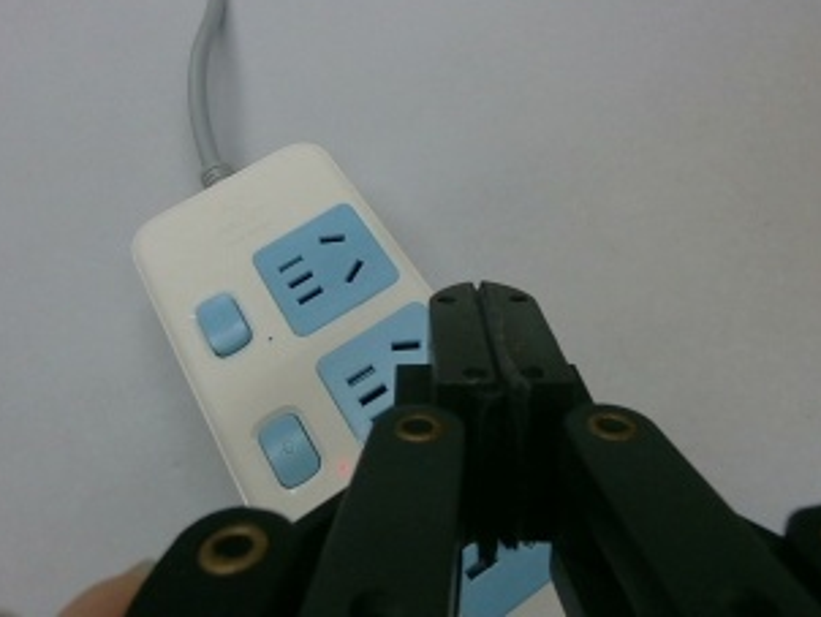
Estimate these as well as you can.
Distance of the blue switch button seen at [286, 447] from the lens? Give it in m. approximately 0.150 m
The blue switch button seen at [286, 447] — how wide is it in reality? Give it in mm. approximately 11 mm
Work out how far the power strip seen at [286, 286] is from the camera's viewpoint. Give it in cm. approximately 17.2 cm
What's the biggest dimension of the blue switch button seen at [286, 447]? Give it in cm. approximately 1.8 cm
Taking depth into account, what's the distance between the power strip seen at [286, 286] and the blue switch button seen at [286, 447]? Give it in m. approximately 0.047 m
